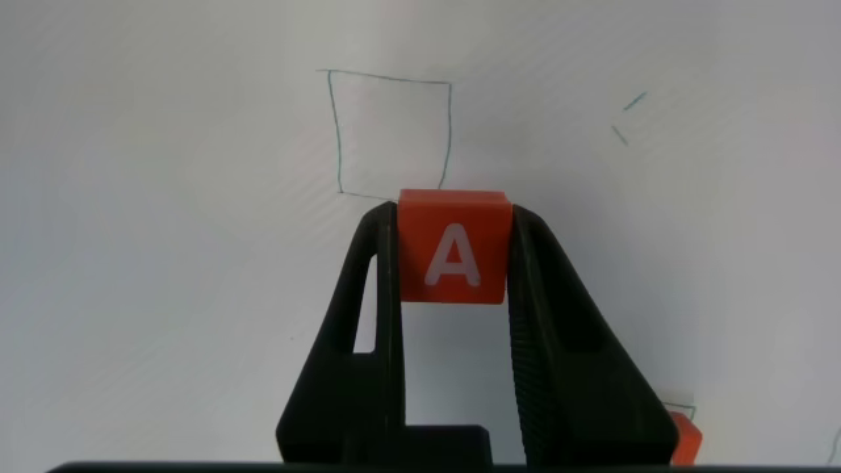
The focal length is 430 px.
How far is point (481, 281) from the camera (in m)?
0.115
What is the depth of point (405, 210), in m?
0.109
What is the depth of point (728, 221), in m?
0.177
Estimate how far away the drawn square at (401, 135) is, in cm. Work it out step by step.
Real size ~ 4.7 cm
Opposite edges: (337, 135), (451, 135)
Apparent size = 451 - 337 = 114 px
Distance = focal length * real size / apparent size = 430 * 4.7 / 114 = 17.7 cm
